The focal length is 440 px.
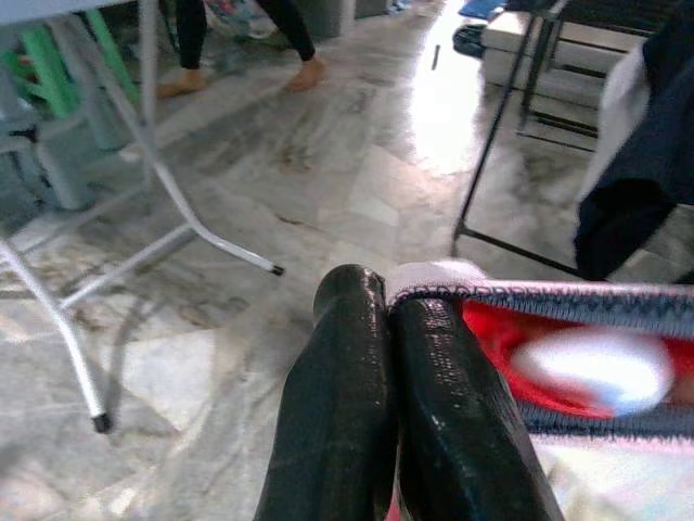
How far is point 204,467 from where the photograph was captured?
772mm

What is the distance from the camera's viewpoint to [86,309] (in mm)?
976

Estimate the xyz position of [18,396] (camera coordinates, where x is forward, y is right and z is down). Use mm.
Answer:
(834, -632, 257)

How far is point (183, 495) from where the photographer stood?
740mm

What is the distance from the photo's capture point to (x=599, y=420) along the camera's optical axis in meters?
0.094

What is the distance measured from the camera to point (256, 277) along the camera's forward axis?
42.21 inches

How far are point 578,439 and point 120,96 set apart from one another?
3.272 ft

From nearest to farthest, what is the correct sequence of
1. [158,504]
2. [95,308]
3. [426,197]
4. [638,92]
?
[638,92], [158,504], [95,308], [426,197]

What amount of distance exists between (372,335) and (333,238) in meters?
1.126

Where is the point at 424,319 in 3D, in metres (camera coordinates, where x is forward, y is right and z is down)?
(0.071, 0.012, 0.010)

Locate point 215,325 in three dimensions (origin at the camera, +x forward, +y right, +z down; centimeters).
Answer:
(96.9, -30.0, 14.1)

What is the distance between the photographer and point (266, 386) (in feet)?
2.880

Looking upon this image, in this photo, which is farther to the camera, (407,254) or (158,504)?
(407,254)

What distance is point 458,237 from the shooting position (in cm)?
122.2

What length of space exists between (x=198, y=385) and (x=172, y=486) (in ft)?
0.606

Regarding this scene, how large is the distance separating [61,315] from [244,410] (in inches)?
15.13

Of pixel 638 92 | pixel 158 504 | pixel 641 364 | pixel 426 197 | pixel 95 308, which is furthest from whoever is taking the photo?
pixel 426 197

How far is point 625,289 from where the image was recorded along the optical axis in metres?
0.078

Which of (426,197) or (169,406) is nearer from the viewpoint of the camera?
(169,406)

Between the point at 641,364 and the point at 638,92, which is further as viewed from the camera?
the point at 638,92

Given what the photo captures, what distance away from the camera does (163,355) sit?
91.2cm

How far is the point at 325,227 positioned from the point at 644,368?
1141mm

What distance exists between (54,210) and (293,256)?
670mm
